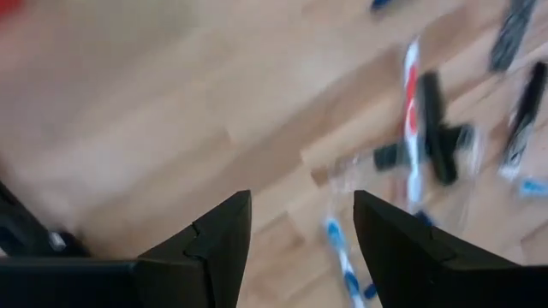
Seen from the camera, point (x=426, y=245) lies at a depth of 6.3 cm.
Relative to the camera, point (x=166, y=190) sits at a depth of 24.6 cm.
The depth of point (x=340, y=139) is 27.7 cm.
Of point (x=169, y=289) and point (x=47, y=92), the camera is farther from point (x=47, y=92).
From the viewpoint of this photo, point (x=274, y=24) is 24.1 cm away.
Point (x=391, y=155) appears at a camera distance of 29.4 cm.
